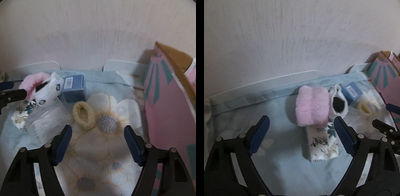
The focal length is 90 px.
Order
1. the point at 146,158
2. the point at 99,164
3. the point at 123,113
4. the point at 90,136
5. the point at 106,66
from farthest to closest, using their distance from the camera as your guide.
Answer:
the point at 106,66 > the point at 123,113 > the point at 90,136 > the point at 99,164 > the point at 146,158

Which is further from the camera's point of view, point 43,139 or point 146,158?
point 43,139

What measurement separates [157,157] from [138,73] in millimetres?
169

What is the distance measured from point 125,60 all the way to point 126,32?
5.9 cm

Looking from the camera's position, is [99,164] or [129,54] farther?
[129,54]

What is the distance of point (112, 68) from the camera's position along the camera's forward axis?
0.608 ft

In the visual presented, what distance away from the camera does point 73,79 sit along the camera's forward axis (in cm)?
15.3

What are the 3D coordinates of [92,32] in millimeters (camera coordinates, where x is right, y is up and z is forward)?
(-8, 110, 128)

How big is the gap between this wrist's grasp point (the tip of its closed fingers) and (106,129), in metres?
0.019

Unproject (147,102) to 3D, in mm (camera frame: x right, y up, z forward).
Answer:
(88, -8, 149)

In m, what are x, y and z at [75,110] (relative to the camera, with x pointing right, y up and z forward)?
(-0.038, -0.020, 0.149)

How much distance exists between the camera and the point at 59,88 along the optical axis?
0.161 metres

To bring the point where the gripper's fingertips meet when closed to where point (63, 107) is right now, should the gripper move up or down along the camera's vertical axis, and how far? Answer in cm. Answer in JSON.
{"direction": "up", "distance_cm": 2.6}

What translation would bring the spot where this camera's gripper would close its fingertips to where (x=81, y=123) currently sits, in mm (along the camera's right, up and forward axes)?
(-26, 2, 16)

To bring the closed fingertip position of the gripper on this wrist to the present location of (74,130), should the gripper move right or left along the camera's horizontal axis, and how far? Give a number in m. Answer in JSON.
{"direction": "left", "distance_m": 0.038}

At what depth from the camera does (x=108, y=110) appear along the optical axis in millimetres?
157

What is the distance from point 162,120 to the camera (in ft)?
0.307

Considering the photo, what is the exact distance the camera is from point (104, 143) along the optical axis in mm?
127

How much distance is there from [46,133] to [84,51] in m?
0.164

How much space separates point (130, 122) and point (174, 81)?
9.5 cm

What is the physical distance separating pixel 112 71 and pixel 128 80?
3.7cm

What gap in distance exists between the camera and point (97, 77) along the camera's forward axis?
192mm

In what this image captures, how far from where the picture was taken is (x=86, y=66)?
0.622ft

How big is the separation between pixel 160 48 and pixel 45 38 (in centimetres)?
20.6

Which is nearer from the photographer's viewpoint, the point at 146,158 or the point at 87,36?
the point at 146,158

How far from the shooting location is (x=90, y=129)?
139 mm

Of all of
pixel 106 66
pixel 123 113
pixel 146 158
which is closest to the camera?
pixel 146 158
